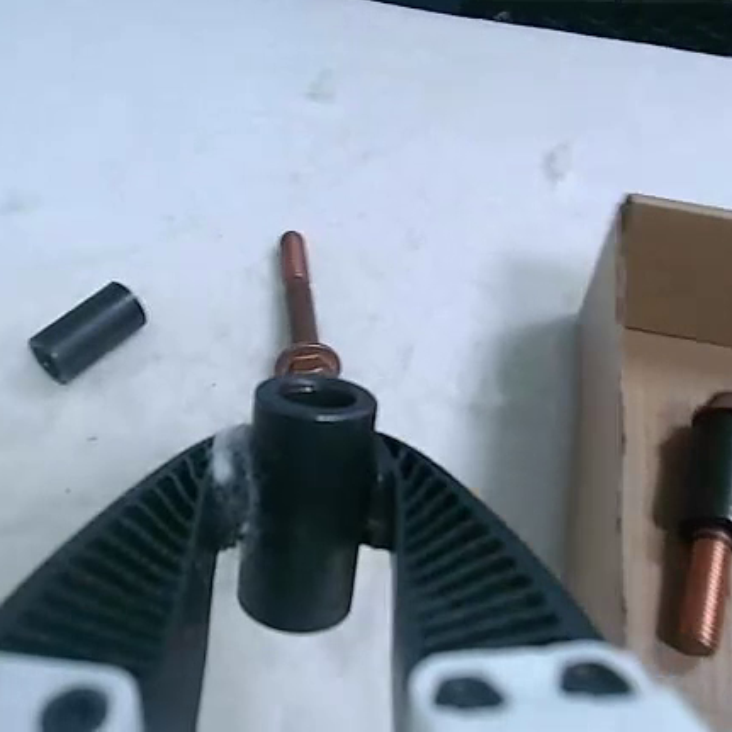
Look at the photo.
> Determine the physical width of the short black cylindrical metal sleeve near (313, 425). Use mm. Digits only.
18
